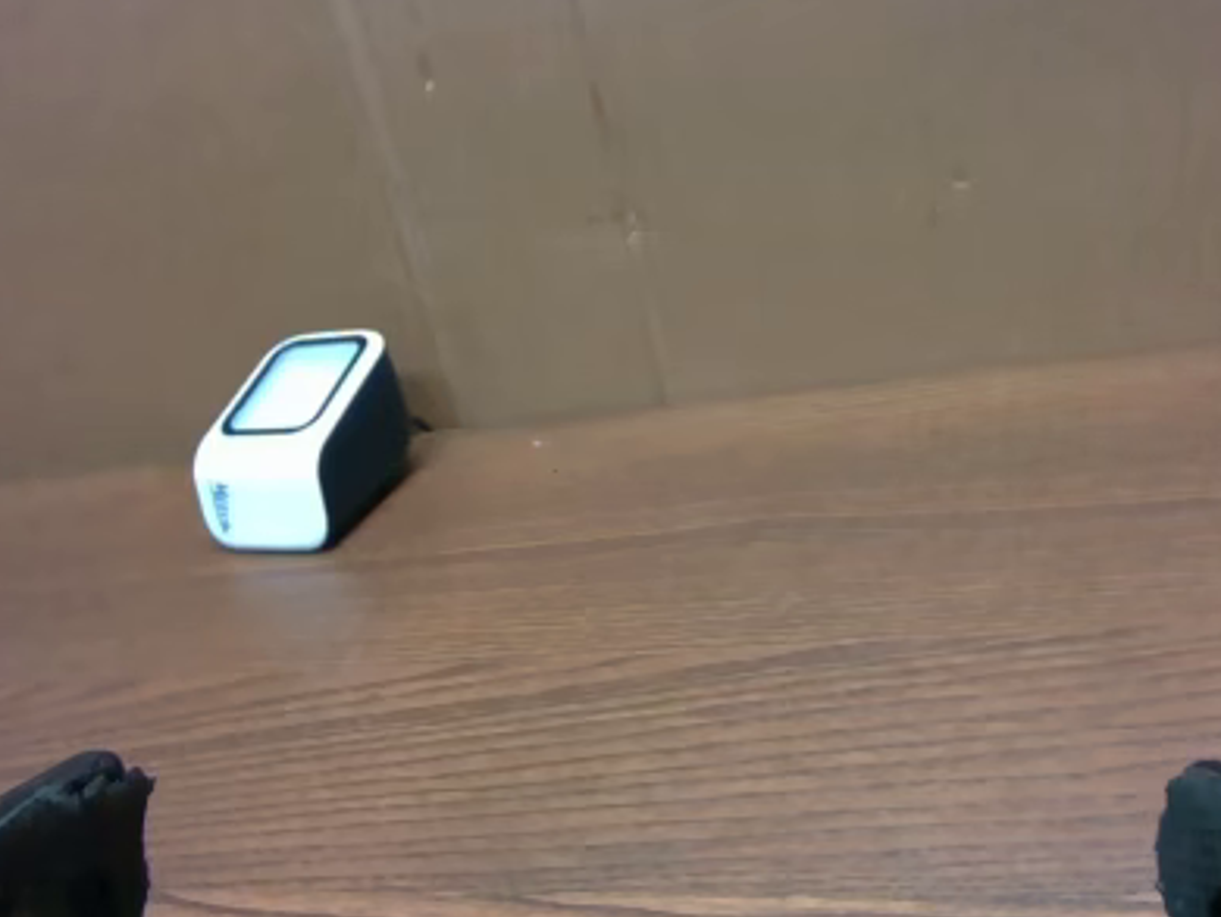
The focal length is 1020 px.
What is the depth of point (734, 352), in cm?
64.0
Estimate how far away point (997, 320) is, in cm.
60.0
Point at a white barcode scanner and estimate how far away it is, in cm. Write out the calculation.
Position in the image: (298, 461)
Endpoints: (201, 441), (405, 441)
Size in the image = 405 − 201 = 204 px
Real size ≈ 11.4 cm
Depth = focal length × real size / size in the image = 1020 × 11.4 / 204 = 57.0 cm
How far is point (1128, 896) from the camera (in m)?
0.282
